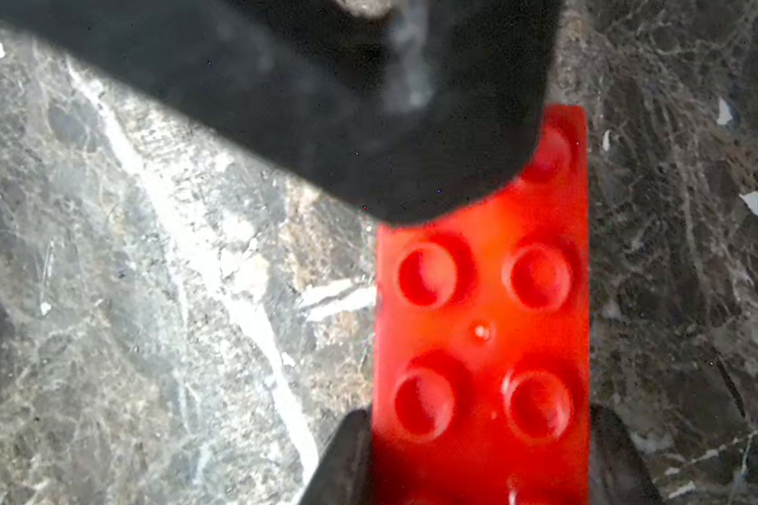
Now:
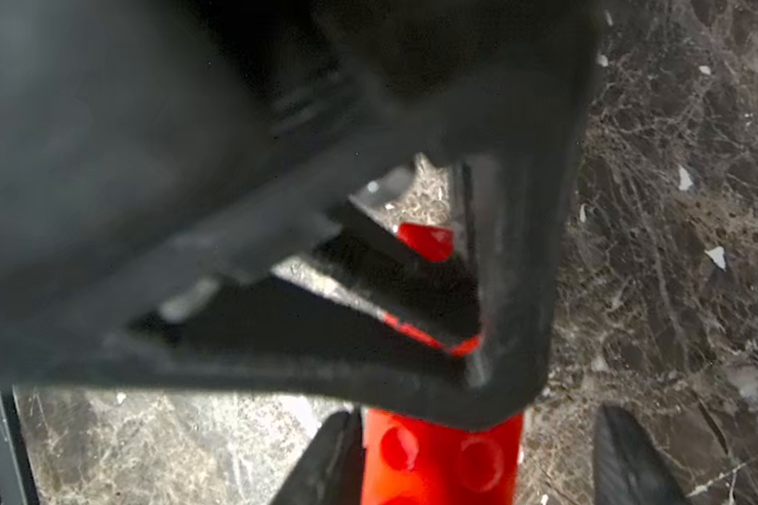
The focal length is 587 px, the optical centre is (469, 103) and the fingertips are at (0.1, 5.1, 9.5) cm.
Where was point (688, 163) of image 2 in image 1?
[729, 95]
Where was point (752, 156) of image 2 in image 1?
out of view
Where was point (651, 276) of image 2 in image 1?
[677, 218]
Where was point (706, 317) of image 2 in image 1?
[734, 268]
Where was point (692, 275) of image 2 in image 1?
[723, 220]
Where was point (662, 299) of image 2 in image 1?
[688, 244]
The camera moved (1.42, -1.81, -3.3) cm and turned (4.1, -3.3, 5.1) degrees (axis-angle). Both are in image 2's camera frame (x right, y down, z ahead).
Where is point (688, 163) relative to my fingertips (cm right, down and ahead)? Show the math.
In image 1: (729, 95)
Lens distortion: small
Corrected for the turn = (729, 95) rotated by (-4.1, 3.3, -5.1) degrees = (771, 112)
Parallax in x = 771 - 688 = 83 px
Pixels from centre = 771 - 469 = 302 px
Depth = (focal length * move right - pixels from centre * move ahead) / parallax = (587 * 1.42 - 302 * (-3.3)) / 83 = (833.54 - (-996.6)) / 83 = 1830.14 / 83 = 22.0 cm
Right of the camera = (x - centre x) * depth / focal length = (688 - 469) * 22.0 / 587 = 8.2 cm
Down from the camera = (y - centre y) * depth / focal length = (163 - 103) * 22.0 / 587 = 2.2 cm
From the fingertips = (right, down, depth) - fingertips = (8.2, 2.2, 22.0) - (0.1, 5.1, 9.5) = (8.1, -2.9, 12.5) cm
Between the fingers? no
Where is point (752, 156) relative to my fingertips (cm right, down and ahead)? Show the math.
In image 1: out of view, so can't triangulate
Depth ~ 22.0 cm
Right of the camera = (x - centre x) * depth / focal length = (752 - 469) * 22.0 / 587 = 10.6 cm
Down from the camera = (y - centre y) * depth / focal length = (156 - 103) * 22.0 / 587 = 2.0 cm
From the fingertips = (right, down, depth) - fingertips = (10.6, 2.0, 22.0) - (0.1, 5.1, 9.5) = (10.5, -3.1, 12.5) cm
Between the fingers? no
